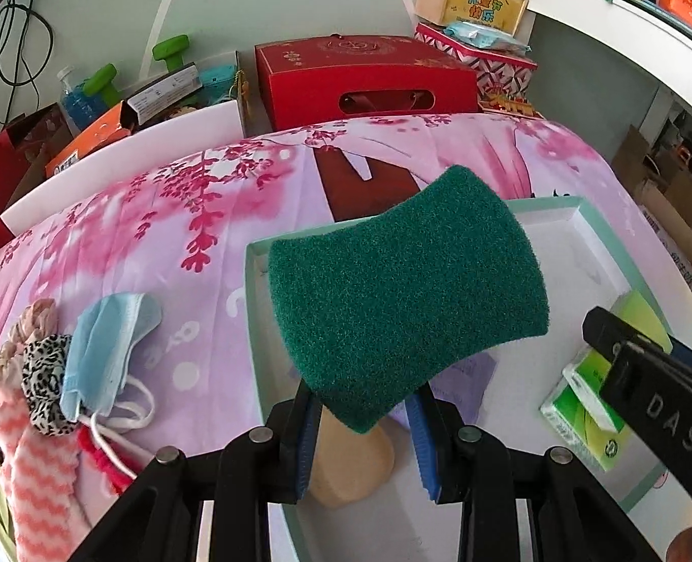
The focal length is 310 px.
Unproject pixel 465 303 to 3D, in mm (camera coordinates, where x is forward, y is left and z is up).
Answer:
(100, -41, -7)

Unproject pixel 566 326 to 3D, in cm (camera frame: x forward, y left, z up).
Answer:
(18.3, -16.0, -3.1)

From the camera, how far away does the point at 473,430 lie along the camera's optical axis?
7.4 cm

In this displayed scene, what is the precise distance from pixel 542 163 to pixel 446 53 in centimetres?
33.6

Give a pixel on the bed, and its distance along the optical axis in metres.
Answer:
(159, 233), 0.234 metres

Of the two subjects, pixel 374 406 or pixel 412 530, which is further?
pixel 412 530

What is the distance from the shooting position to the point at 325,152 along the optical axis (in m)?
0.291

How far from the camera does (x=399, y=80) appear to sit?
386mm

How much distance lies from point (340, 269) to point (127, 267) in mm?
212

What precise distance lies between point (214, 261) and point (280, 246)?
13.1 centimetres

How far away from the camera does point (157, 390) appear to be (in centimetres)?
16.1

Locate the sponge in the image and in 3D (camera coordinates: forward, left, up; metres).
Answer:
(408, 293), at (0.101, -0.021, -0.004)

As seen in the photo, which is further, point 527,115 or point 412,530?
point 527,115

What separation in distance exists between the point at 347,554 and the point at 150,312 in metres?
0.187

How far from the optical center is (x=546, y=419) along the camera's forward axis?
0.149 m

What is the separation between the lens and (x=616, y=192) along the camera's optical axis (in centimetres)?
28.3

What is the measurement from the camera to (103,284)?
205 millimetres

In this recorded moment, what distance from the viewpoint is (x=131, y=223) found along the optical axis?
24.2cm

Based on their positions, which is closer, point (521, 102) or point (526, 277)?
point (526, 277)
